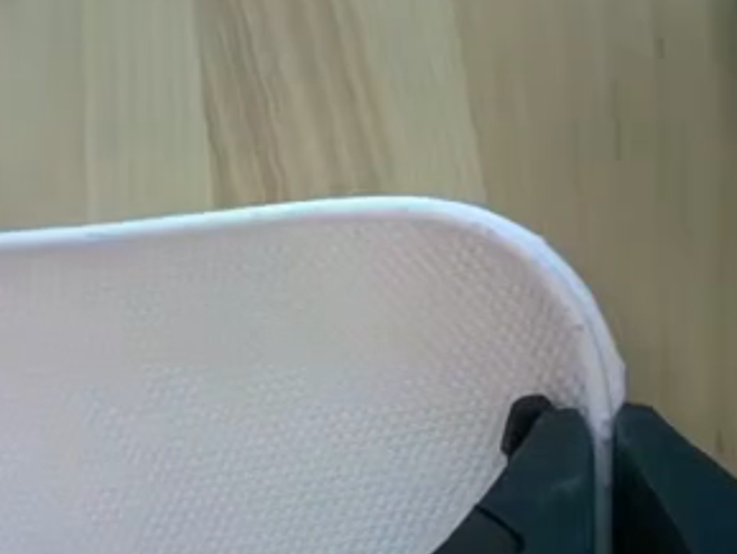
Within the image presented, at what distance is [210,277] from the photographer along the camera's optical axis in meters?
0.139

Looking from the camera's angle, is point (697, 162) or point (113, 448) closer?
point (697, 162)

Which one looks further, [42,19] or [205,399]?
[42,19]

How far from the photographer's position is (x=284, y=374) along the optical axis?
132 millimetres

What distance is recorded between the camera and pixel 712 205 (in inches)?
4.50

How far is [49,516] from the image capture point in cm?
14.0

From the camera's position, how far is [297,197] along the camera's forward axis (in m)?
0.136

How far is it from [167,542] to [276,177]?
60 mm

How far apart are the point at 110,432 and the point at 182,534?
2.0 cm

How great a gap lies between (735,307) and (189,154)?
91 mm

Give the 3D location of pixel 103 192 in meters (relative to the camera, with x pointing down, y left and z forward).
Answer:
(-0.014, 0.044, 0.148)

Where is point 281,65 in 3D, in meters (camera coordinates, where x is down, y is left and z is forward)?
(-0.035, 0.014, 0.141)

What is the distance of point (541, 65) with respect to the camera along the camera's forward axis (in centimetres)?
12.6

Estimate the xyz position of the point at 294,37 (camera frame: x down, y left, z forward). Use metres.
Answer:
(-0.040, 0.012, 0.142)

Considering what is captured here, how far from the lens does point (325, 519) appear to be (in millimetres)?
127

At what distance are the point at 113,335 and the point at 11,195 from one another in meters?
0.033

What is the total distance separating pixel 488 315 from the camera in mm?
122

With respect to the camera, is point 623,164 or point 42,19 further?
point 42,19

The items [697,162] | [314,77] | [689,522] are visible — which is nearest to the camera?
[689,522]

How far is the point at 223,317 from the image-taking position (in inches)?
5.39

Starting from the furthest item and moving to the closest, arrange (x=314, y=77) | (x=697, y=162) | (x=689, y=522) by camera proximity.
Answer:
(x=314, y=77) > (x=697, y=162) > (x=689, y=522)

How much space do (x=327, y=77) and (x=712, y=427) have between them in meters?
0.081
